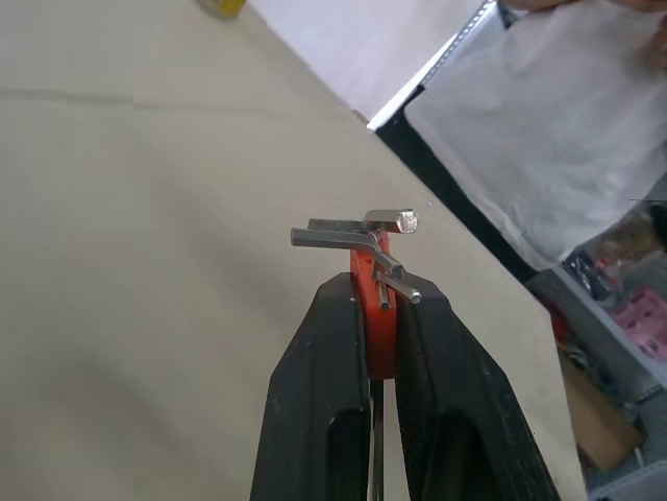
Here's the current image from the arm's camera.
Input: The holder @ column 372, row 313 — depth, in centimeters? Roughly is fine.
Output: 8
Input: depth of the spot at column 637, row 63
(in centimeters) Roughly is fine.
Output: 57
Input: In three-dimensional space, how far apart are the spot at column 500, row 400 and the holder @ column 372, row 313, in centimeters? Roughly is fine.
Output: 3
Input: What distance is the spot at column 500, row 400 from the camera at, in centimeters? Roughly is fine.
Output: 6
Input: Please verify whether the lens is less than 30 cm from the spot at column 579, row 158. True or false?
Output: false
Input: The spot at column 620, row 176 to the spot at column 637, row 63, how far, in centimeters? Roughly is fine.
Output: 16
